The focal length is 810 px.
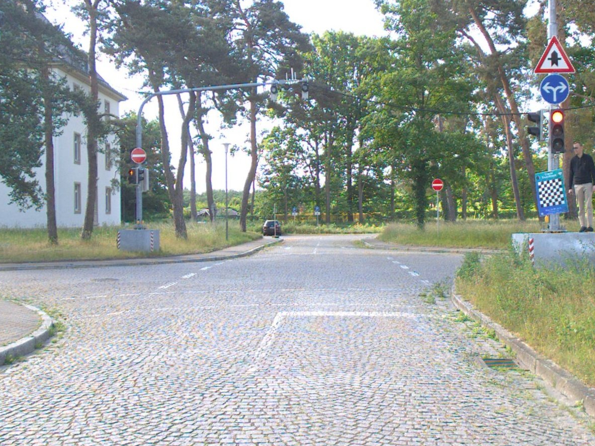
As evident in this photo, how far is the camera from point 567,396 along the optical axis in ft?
24.4

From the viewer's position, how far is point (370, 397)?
6885 mm

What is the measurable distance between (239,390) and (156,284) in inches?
511

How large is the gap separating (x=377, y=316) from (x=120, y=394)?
6.25 metres

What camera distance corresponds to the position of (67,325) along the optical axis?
13300 mm

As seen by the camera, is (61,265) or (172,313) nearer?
(172,313)

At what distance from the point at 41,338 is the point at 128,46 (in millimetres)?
24675

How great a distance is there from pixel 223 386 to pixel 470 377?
245 centimetres

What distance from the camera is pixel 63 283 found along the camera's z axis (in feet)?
68.3

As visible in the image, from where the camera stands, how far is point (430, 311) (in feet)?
44.8

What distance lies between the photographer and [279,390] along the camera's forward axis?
7.26 m

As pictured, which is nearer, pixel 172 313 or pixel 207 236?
pixel 172 313

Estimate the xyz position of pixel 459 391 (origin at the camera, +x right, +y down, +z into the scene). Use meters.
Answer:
(1.46, 1.45, 7.26)

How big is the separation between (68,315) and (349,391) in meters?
9.22

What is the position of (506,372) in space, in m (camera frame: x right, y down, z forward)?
(2.23, 1.53, 8.57)

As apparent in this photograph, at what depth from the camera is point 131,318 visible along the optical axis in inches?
538

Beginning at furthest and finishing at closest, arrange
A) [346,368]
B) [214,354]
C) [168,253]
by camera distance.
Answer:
[168,253], [214,354], [346,368]

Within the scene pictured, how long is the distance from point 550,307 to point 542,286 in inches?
26.6

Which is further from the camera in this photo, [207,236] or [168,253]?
[207,236]

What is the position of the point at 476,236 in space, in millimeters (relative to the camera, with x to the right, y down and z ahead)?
(8736, 615, 39214)

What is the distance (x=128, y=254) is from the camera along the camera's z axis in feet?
106

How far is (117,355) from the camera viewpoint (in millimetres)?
9668

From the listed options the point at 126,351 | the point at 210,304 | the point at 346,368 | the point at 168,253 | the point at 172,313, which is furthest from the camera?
the point at 168,253
